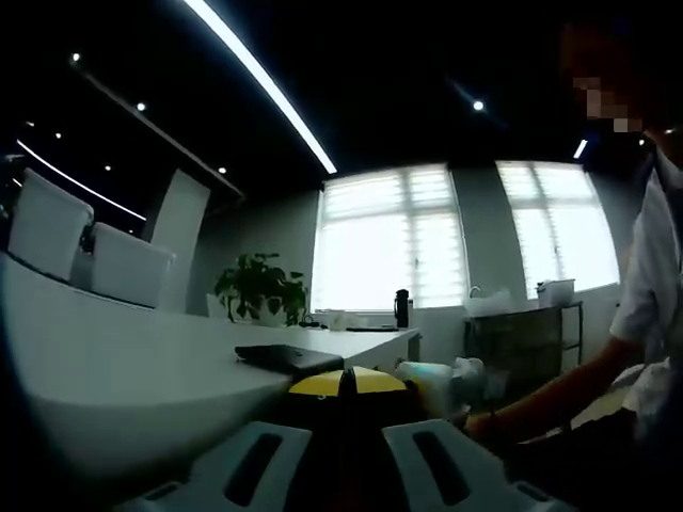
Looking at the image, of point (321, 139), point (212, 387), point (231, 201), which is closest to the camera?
point (212, 387)

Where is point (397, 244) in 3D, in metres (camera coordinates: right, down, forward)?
(0.540, -0.164, 2.455)

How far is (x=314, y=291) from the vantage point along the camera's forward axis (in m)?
2.599

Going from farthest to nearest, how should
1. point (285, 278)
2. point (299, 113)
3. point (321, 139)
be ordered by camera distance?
point (321, 139) > point (299, 113) > point (285, 278)

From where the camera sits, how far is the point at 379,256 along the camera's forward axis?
2.485 meters

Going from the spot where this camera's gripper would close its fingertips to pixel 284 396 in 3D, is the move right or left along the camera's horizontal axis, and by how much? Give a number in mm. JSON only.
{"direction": "left", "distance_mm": 25}

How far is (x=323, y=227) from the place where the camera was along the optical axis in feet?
9.330

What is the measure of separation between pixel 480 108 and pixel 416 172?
1.216 m

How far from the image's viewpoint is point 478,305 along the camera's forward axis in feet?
5.080

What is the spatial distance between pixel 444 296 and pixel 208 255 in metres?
3.699

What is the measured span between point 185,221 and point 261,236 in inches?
46.94

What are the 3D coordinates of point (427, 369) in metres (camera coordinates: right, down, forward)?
(0.067, 0.094, 0.168)

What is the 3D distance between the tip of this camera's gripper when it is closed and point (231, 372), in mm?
65

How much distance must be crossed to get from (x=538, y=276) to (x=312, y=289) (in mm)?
2589

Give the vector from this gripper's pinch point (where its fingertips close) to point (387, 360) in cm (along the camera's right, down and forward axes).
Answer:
(6.2, 10.3, 19.3)

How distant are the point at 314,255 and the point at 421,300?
1.345 m

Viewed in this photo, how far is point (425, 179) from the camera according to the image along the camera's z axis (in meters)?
2.571

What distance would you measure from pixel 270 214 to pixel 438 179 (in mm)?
2392

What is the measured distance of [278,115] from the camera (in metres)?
2.115

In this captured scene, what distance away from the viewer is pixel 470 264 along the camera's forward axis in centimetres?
208.6

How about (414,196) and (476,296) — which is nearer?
(476,296)

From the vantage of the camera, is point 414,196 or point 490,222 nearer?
point 490,222

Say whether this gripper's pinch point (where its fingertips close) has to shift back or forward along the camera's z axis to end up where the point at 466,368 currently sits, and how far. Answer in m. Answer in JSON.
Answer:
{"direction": "forward", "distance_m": 0.041}

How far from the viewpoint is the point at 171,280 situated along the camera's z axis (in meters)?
2.252

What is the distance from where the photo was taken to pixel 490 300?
149.5cm

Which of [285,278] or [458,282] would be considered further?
[458,282]

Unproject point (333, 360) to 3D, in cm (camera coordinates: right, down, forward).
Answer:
(-0.8, 5.6, 11.6)
